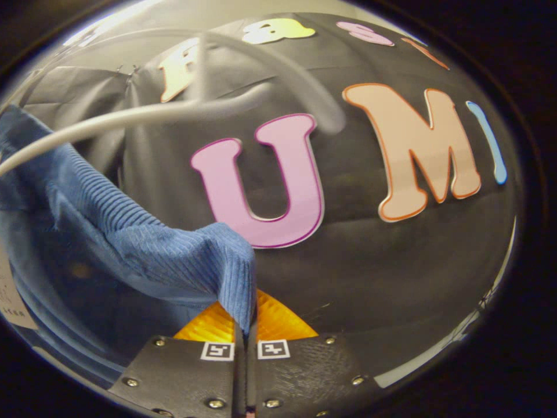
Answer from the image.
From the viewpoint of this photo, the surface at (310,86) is 31 cm away.
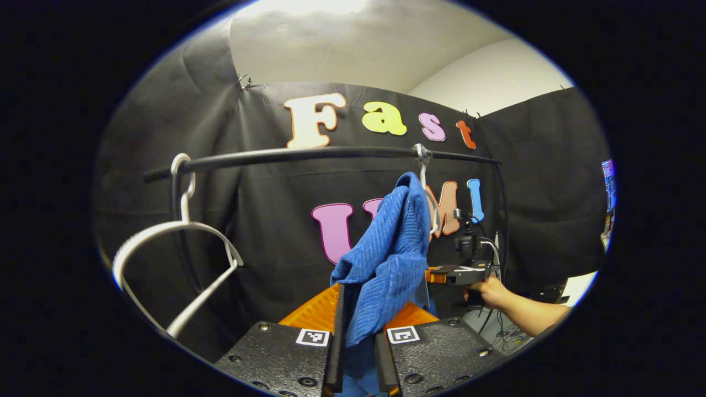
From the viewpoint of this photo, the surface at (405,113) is 81 cm away.
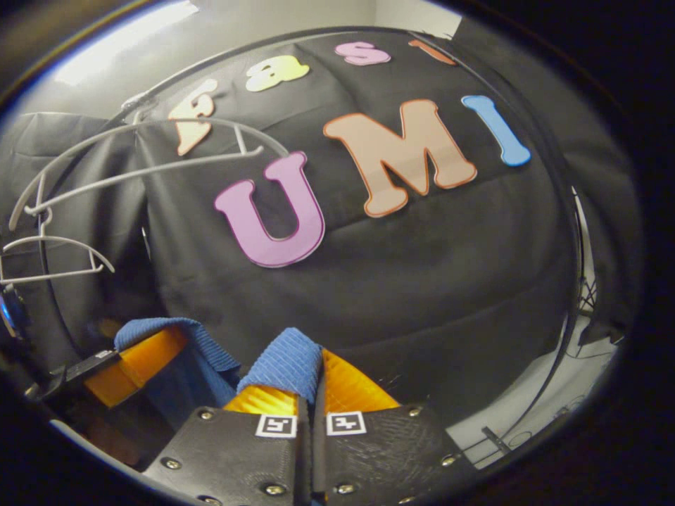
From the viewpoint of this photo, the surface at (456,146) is 48 cm away.
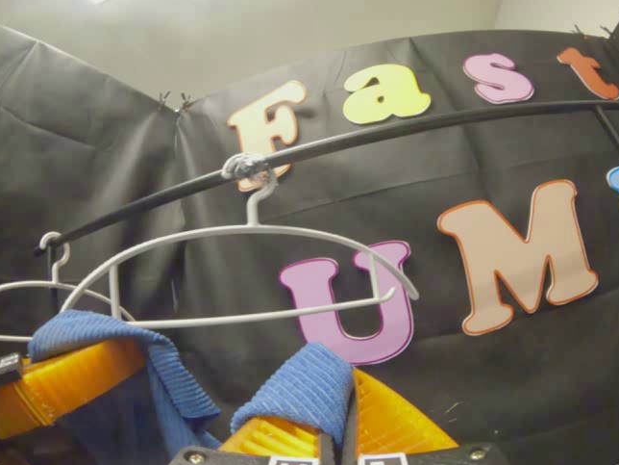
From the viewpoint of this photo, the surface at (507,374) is 49 cm away.
